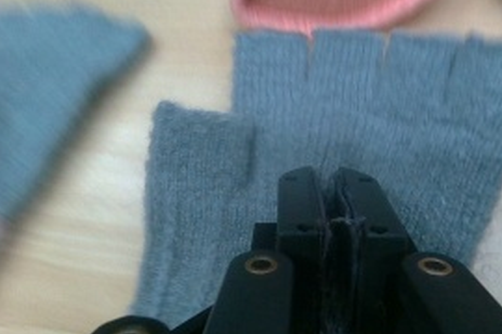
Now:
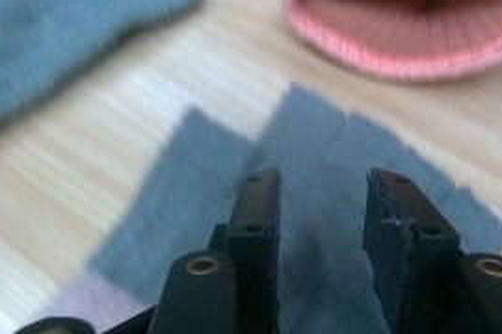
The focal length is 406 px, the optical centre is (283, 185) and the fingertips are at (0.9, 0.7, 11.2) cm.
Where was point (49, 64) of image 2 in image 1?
[35, 149]
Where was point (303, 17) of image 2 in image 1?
[254, 10]
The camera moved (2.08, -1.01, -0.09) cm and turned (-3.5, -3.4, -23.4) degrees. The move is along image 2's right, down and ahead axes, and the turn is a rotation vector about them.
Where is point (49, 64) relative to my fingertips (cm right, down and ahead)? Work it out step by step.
Match in image 1: (35, 149)
Lens distortion: small
With the camera's turn undone = (35, 149) rotated by (3.5, 3.4, 23.4) degrees = (102, 37)
Disparity in x = 102 - 49 = 53 px
Pixels from centre = 102 - 283 = -181 px
Depth = (focal length × move right - pixels from centre × move ahead) / disparity = (406 × 2.08 - (-181) × (-0.09)) / 53 = (844.48 - 16.29) / 53 = 828.19 / 53 = 15.6 cm
Right of the camera = (x - centre x) × depth / focal length = (49 - 283) × 15.6 / 406 = -9.0 cm
Down from the camera = (y - centre y) × depth / focal length = (64 - 185) × 15.6 / 406 = -4.6 cm
From the fingertips = (right, down, depth) - fingertips = (-9.0, -4.6, 15.6) - (0.9, 0.7, 11.2) = (-9.9, -5.3, 4.4) cm
If I closed now, would that point be between the fingertips? no
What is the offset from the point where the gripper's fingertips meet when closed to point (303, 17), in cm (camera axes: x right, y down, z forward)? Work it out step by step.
Match in image 1: (254, 10)
Lens distortion: small
With the camera's turn undone = (254, 10) rotated by (3.5, 3.4, 23.4) degrees = (356, -12)
Disparity in x = 356 - 303 = 53 px
Pixels from centre = 356 - 283 = 73 px
Depth = (focal length × move right - pixels from centre × move ahead) / disparity = (406 × 2.08 - 73 × (-0.09)) / 53 = (844.48 - (-6.57)) / 53 = 851.05 / 53 = 16.1 cm
Right of the camera = (x - centre x) × depth / focal length = (303 - 283) × 16.1 / 406 = 0.8 cm
Down from the camera = (y - centre y) × depth / focal length = (17 - 185) × 16.1 / 406 = -6.7 cm
From the fingertips = (right, down, depth) - fingertips = (0.8, -6.7, 16.1) - (0.9, 0.7, 11.2) = (-0.1, -7.4, 4.9) cm
If I closed now, would that point be between the fingertips? no
